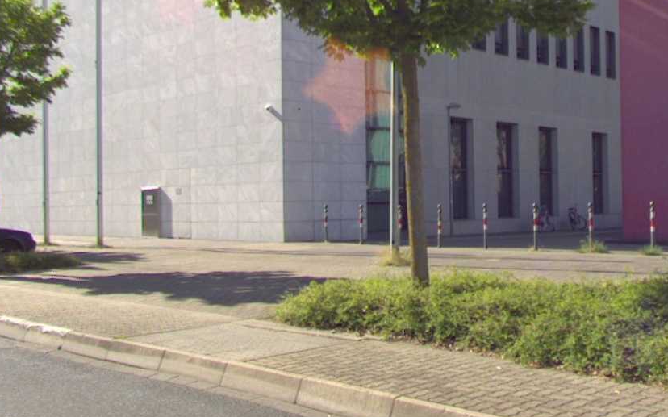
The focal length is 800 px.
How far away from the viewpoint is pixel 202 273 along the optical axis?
53.2 ft

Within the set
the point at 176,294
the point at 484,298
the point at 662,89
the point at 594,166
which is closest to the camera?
the point at 484,298

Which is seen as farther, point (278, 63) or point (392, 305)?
point (278, 63)

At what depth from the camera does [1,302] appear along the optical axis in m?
12.6

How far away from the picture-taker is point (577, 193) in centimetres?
3543

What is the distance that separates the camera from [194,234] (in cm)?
2771

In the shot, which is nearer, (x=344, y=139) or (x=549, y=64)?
(x=344, y=139)

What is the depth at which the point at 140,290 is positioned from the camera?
44.6 feet

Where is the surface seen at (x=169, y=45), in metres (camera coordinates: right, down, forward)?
(-5.61, -5.52, 28.79)

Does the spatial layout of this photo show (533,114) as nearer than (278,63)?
No

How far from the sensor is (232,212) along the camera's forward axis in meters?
26.1

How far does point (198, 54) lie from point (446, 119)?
29.6 feet

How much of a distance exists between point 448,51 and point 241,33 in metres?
17.7

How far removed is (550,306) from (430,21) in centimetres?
299

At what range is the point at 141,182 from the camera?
30239mm

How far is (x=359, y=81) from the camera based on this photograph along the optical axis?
26.4 meters

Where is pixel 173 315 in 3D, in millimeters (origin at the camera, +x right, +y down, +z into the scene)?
(-1989, 1308, 10539)

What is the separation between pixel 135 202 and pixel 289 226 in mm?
8538

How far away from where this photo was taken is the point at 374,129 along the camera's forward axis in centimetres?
2675

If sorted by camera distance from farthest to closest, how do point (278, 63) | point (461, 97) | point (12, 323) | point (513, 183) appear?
point (513, 183) > point (461, 97) > point (278, 63) > point (12, 323)

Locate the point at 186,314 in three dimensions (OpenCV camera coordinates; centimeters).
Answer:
(-181, 130, 1050)

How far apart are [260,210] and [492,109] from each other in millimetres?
11183

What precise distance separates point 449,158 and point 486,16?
2085 cm
